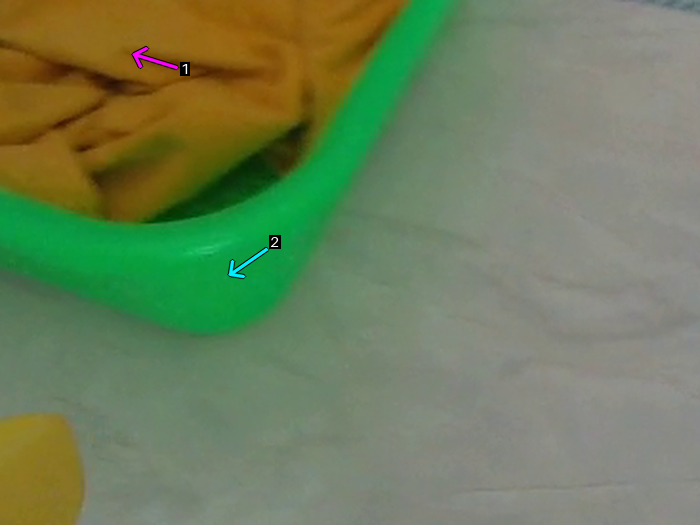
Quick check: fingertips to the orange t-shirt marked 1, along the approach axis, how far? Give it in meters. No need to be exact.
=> approx. 0.26 m
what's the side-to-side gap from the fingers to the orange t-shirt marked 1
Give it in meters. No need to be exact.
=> 0.14 m to the left
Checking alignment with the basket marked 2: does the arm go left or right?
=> left
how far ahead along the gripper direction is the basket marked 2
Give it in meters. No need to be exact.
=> approx. 0.14 m
